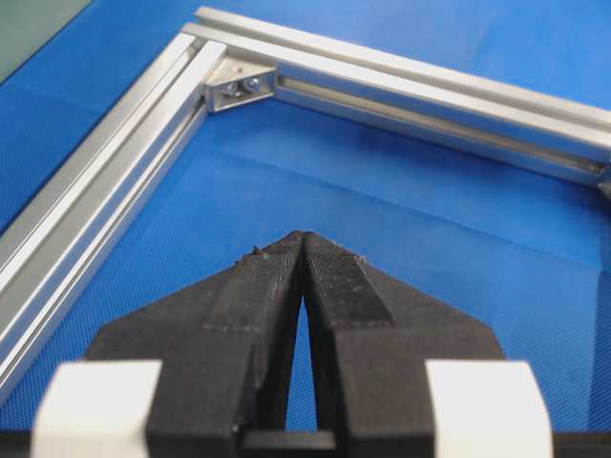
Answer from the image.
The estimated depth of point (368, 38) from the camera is 38.6 centimetres.
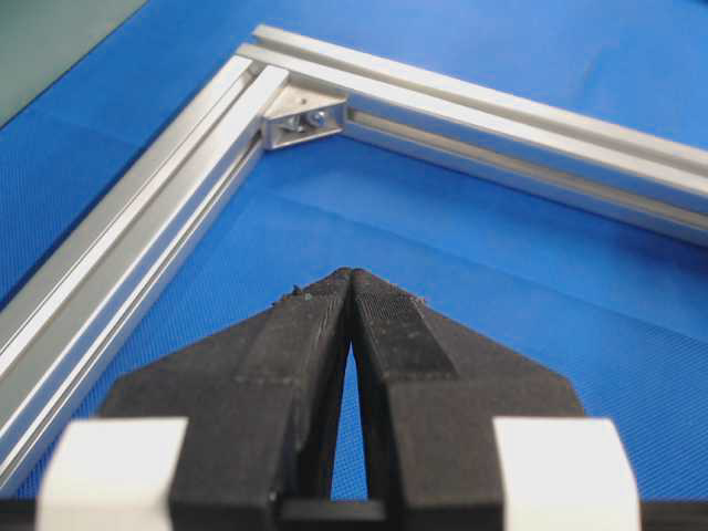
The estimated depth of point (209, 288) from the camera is 27.2 centimetres.
